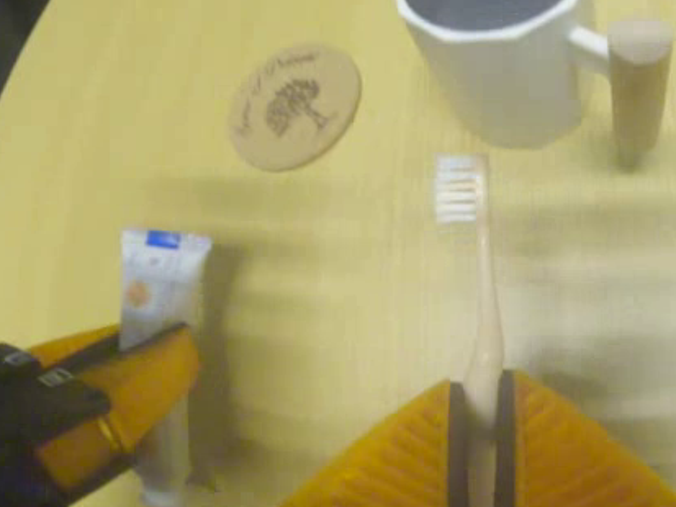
Work out how far point <293, 422> is from the camera's viewpoint. Report lengths in cm. Digits only. -> 27.5
What's the distance between point <53, 321> and point <221, 26> (cm)? Digits only. -> 28.0
Estimate depth: point <637, 97>. Report lengths in cm. Digits only. -> 16.3
Which is the far one, point <221, 26> or point <658, 69>? -> point <221, 26>
